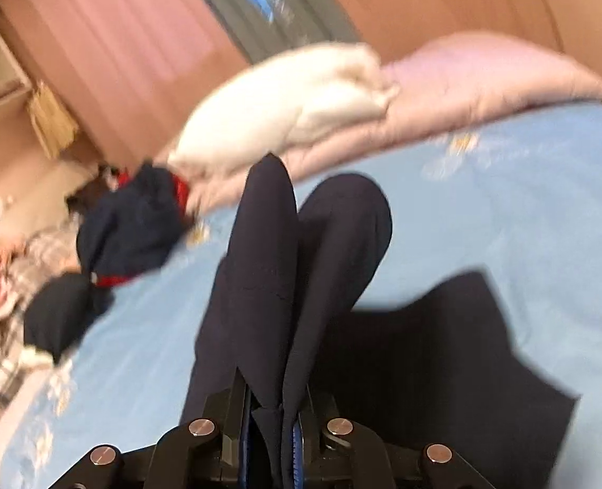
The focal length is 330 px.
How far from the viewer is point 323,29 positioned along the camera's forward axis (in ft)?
2.958

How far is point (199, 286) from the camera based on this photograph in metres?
0.489

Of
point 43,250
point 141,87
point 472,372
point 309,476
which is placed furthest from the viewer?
point 141,87

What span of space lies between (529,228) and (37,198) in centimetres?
154.6

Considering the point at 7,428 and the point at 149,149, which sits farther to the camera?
the point at 149,149

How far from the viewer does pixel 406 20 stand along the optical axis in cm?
81.5

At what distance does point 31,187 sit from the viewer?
3.532ft

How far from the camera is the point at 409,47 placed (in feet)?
2.850

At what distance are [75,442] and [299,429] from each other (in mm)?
464

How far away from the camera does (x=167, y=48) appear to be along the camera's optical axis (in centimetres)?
99.1

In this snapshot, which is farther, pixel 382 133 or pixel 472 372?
pixel 382 133

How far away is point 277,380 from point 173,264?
56.1cm

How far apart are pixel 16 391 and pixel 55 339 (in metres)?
0.321

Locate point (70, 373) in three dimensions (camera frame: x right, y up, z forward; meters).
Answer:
(-0.434, -0.236, 0.476)

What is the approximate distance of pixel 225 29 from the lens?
3.091 ft

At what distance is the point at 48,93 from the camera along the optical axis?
3.367ft

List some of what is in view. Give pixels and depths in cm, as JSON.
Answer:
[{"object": "navy cloth", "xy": [270, 263], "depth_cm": 10.9}]

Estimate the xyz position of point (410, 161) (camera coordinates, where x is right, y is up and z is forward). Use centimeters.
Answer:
(16.5, 12.7, 46.8)
